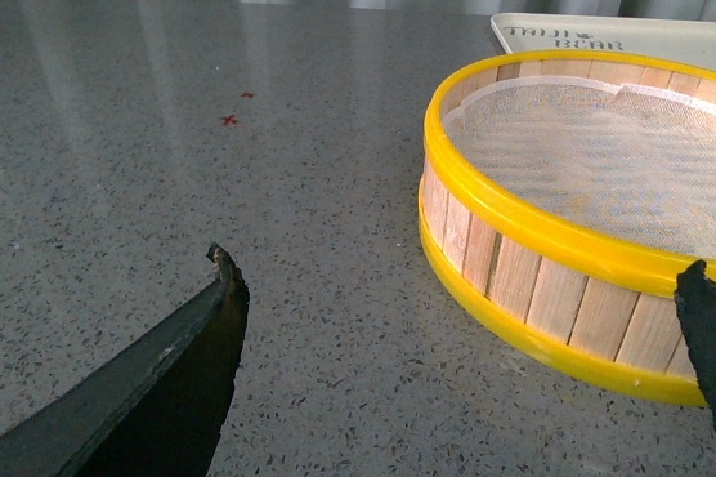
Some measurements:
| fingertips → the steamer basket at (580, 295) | 4.1in. |
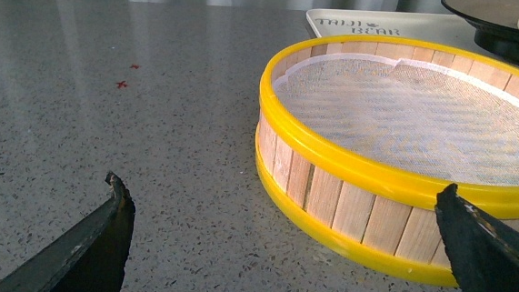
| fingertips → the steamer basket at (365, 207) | 4.1in. |
